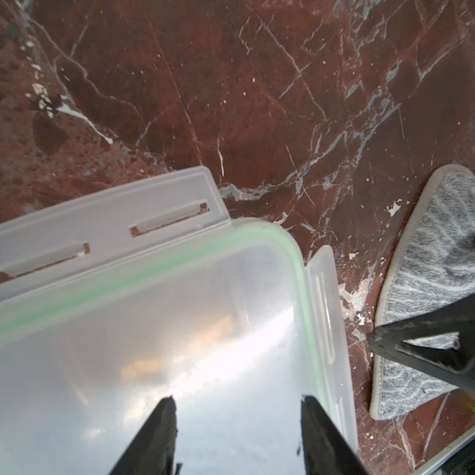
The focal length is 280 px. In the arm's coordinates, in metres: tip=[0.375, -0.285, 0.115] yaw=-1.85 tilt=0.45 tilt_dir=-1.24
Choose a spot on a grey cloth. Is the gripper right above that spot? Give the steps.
Grey cloth: pixel (457, 255)
Where the gripper would land: (183, 302)
Gap right in the image ≈ 0.239 m
Gap up in the image ≈ 0.011 m
Image right, in the arm's axes = (cos(yaw), sin(yaw)) = (cos(-1.85), sin(-1.85)) = (-0.276, -0.961)
Image up, in the arm's axes = (-sin(yaw), cos(yaw)) = (0.961, -0.276)
Move = gap right · image right + gap up · image up = 0.239 · (-0.276, -0.961) + 0.011 · (0.961, -0.276) = (-0.055, -0.233) m
Target = tip + move = (0.375, -0.285) + (-0.055, -0.233) = (0.320, -0.518) m
Distance to move = √((-0.055)² + (-0.233)²) = 0.239 m
Lined up (within 0.02 m)? 0.239 ≥ 0.02, so no
